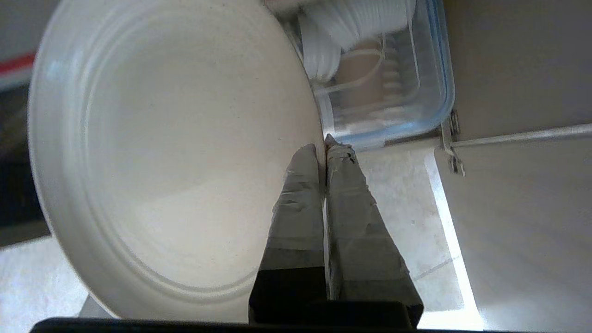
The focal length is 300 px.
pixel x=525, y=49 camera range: 0.230 meters
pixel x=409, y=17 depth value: 0.365 meters
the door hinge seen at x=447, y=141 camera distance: 0.446 meters
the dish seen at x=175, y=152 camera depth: 0.186 meters
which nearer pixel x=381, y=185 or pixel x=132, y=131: Pixel x=132, y=131
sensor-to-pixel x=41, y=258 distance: 0.817 meters
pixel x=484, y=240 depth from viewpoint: 0.412 meters
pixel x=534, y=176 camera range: 0.253 meters
